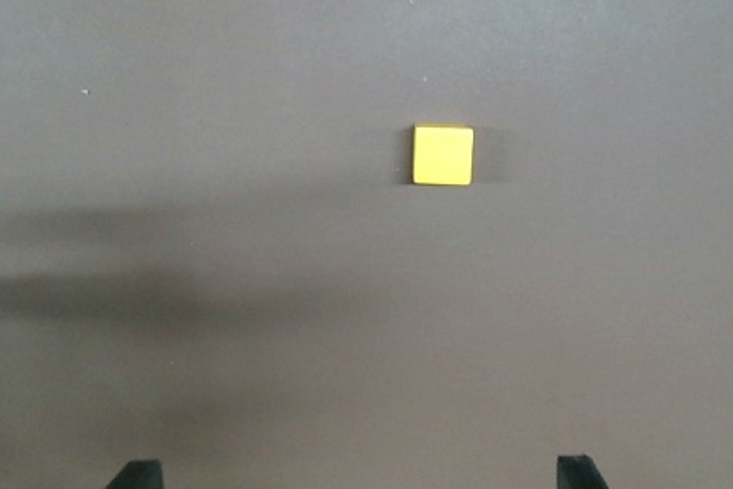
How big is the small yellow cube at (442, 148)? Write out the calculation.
Real size ≈ 5.2 cm
Endpoints: (441, 185), (444, 126)
Apparent size = √((444 − 441)² + (185 − 126)²) = 59 px
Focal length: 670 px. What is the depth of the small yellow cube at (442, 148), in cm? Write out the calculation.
Depth = focal length × real size ÷ apparent size = 670 × 5.2 ÷ 59 = 59.1 cm
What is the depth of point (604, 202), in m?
0.641
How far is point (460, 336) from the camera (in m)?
0.670
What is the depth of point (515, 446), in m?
0.698
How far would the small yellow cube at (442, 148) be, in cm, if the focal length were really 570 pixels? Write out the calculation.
Depth = focal length × real size ÷ apparent size = 570 × 5.2 ÷ 59 = 50.2 cm
